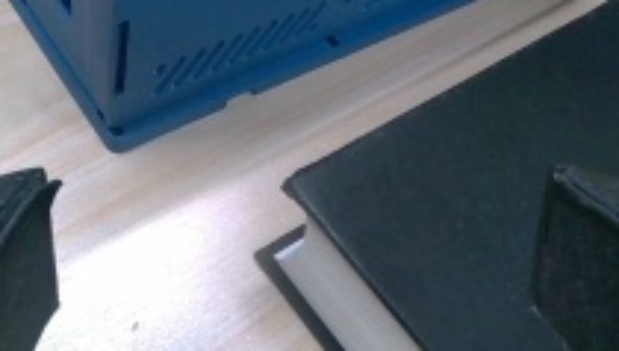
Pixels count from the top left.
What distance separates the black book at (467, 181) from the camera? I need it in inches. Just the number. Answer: 6.2
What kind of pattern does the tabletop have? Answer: A pale wood grain
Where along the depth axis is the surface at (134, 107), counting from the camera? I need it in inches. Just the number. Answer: 6.8
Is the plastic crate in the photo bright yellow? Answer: No, it's blue.
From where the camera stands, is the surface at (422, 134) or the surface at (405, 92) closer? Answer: surface at (422, 134)
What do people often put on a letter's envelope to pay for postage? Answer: A stamp
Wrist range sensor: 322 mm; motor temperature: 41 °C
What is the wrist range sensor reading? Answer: 322 mm
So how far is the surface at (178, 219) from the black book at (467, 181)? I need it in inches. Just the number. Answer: 3.0
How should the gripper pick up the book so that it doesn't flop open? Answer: Grip it firmly across both covers, close to the spine if possible, and keep it level while lifting.
